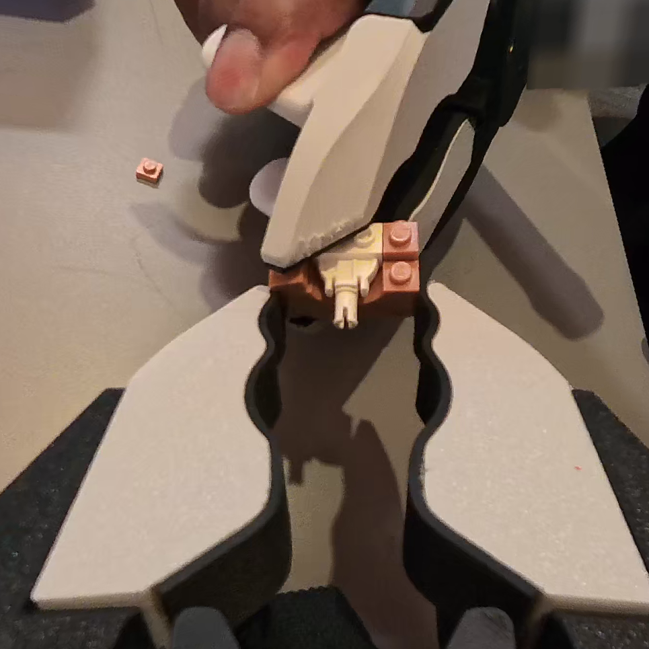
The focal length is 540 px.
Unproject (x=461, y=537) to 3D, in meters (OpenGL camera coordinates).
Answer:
(0.018, -0.027, -0.067)

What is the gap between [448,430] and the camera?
0.271ft

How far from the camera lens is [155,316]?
0.639 feet

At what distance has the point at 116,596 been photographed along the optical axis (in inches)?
2.45

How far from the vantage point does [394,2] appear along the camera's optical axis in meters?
0.115

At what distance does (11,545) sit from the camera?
6.8 cm

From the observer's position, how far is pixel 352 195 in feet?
0.373

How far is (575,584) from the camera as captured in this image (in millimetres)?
61

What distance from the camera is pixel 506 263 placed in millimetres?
252

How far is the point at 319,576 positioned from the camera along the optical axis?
0.560 ft
